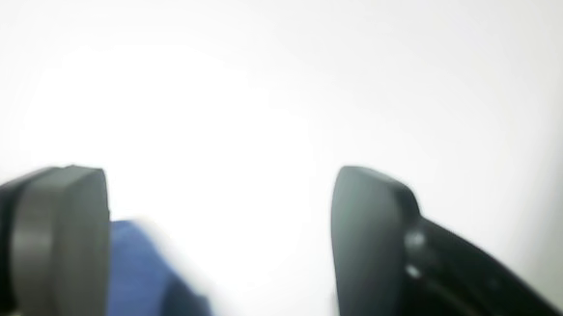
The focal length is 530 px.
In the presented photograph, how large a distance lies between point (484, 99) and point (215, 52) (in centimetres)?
12.7

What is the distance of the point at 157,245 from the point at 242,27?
4.33 inches

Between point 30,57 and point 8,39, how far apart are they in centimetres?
1.4

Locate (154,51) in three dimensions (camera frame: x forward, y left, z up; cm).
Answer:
(25.1, 5.9, 4.8)

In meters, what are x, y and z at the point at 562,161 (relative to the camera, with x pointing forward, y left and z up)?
(0.255, -0.129, -0.003)

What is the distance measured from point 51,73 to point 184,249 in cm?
10.1

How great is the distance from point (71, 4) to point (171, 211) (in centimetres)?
10.9

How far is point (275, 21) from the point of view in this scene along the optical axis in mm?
262

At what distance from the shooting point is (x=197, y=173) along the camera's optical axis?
236mm

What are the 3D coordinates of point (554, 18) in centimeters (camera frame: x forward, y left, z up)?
(27.7, -13.2, 6.6)

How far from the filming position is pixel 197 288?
221mm

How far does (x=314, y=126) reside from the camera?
0.813ft

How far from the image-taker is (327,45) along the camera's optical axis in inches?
10.26

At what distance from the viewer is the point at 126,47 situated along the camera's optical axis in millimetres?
250

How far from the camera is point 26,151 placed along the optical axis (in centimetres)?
23.0

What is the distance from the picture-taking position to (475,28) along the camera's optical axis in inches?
10.68

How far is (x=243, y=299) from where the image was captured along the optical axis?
0.726 feet

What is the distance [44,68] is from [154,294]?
0.376ft
